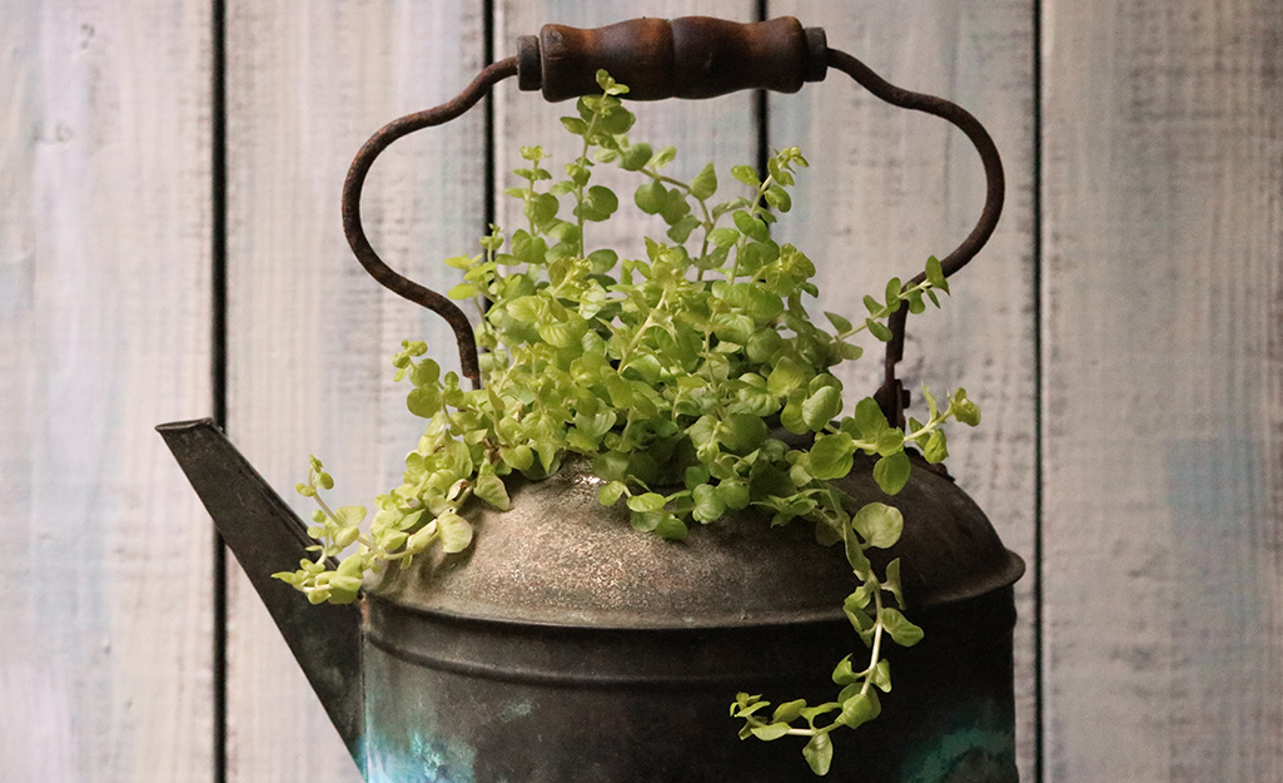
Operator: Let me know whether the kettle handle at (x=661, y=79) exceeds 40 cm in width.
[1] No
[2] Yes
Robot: [1]
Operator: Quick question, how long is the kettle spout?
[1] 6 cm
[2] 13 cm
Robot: [2]
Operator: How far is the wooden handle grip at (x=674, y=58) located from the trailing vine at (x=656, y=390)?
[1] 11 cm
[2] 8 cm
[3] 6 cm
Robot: [1]
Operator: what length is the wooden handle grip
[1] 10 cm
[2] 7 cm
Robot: [1]
